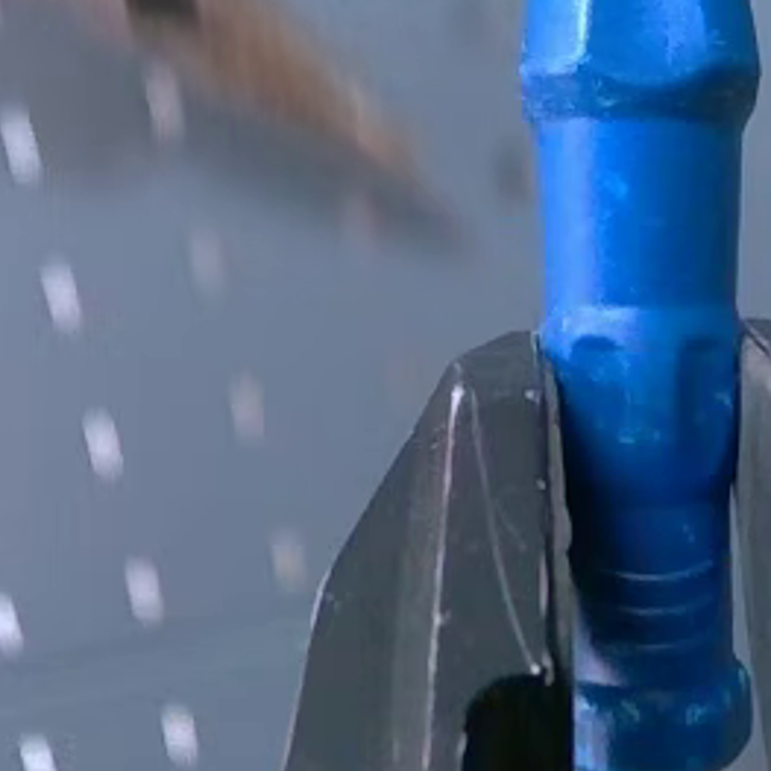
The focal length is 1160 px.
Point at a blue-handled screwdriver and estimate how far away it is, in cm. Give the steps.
Position in the image: (634, 148)
Endpoints: (543, 262), (737, 262)
Size in the image = 737 - 543 = 194 px
True size ≈ 1.6 cm
Distance from the camera = focal length * true size / size in the image = 1160 * 1.6 / 194 = 9.6 cm
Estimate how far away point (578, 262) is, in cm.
9.5
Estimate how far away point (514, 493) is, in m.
0.074
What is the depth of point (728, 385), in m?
0.095
